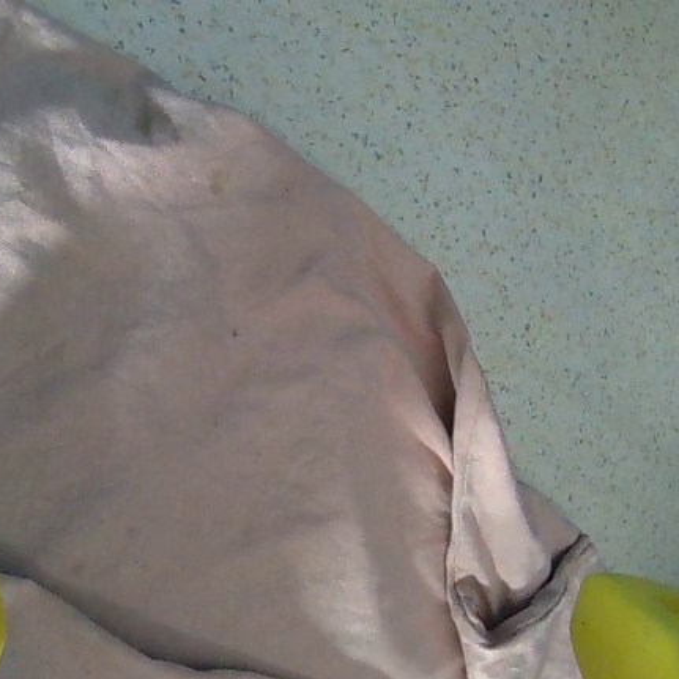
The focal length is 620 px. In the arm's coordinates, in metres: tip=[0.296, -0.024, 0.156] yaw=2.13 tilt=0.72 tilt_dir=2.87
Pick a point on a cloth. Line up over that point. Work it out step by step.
Cloth: pixel (107, 358)
Spot straight below the gripper: (65, 471)
Offset right in the image ≈ 0.015 m
Offset up in the image ≈ 0.040 m
Image right, in the arm's axes = (cos(yaw), sin(yaw)) = (cos(2.13), sin(2.13)) = (-0.531, 0.848)
Image up, in the arm's axes = (-sin(yaw), cos(yaw)) = (-0.848, -0.531)
Move = offset right × image right + offset up × image up = 0.015 × (-0.531, 0.848) + 0.040 × (-0.848, -0.531) = (-0.042, -0.009) m
Target = tip + move = (0.296, -0.024) + (-0.042, -0.009) = (0.254, -0.033) m
Distance to move = √((-0.042)² + (-0.009)²) = 0.043 m
Lined up already (within 0.02 m)? 0.043 ≥ 0.02, so no
